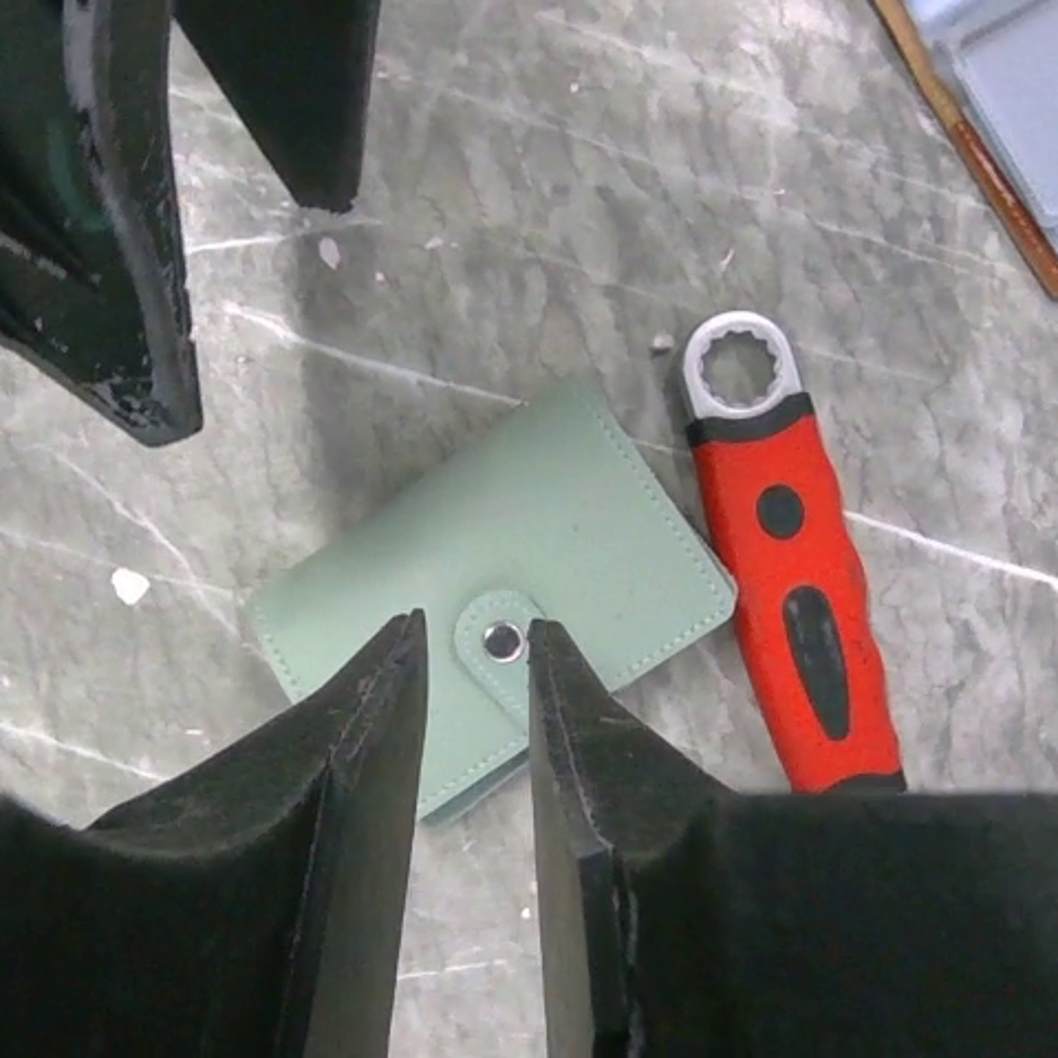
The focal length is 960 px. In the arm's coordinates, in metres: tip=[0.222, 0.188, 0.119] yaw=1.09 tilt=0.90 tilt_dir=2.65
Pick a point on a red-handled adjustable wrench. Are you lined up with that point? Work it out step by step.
Red-handled adjustable wrench: pixel (761, 457)
Spot straight below the gripper: (482, 613)
Offset right in the image ≈ 0.073 m
Offset up in the image ≈ 0.040 m
Image right, in the arm's axes = (cos(yaw), sin(yaw)) = (cos(1.09), sin(1.09)) = (0.462, 0.887)
Image up, in the arm's axes = (-sin(yaw), cos(yaw)) = (-0.887, 0.462)
Move = offset right · image right + offset up · image up = 0.073 · (0.462, 0.887) + 0.040 · (-0.887, 0.462) = (-0.002, 0.083) m
Target = tip + move = (0.222, 0.188) + (-0.002, 0.083) = (0.220, 0.271) m
Length of the move = √((-0.002)² + 0.083²) = 0.083 m
Lined up (within 0.02 m)? 0.083 ≥ 0.02, so no
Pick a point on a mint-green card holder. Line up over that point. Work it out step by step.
Mint-green card holder: pixel (541, 530)
Spot straight below the gripper: (482, 613)
Offset right in the image ≈ 0.014 m
Offset up in the image ≈ 0.020 m
Image right, in the arm's axes = (cos(yaw), sin(yaw)) = (cos(1.09), sin(1.09)) = (0.462, 0.887)
Image up, in the arm's axes = (-sin(yaw), cos(yaw)) = (-0.887, 0.462)
Move = offset right · image right + offset up · image up = 0.014 · (0.462, 0.887) + 0.020 · (-0.887, 0.462) = (-0.011, 0.022) m
Target = tip + move = (0.222, 0.188) + (-0.011, 0.022) = (0.211, 0.210) m
Length of the move = √((-0.011)² + 0.022²) = 0.025 m
Lined up before moving (within 0.02 m)? 0.025 ≥ 0.02, so no
